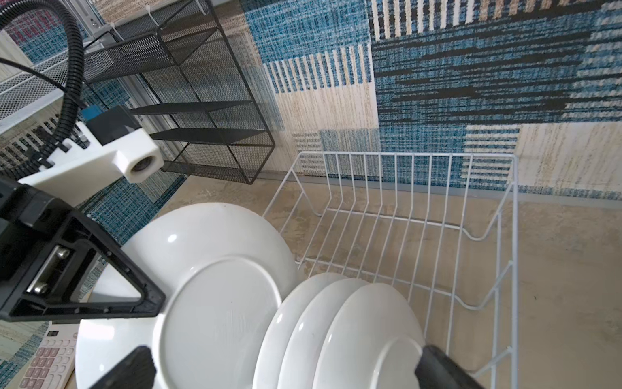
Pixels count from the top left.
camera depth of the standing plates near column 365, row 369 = 22.5 centimeters
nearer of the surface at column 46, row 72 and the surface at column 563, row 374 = The surface at column 563, row 374
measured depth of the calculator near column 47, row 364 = 46.6 centimeters
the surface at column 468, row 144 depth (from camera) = 49.7 centimeters
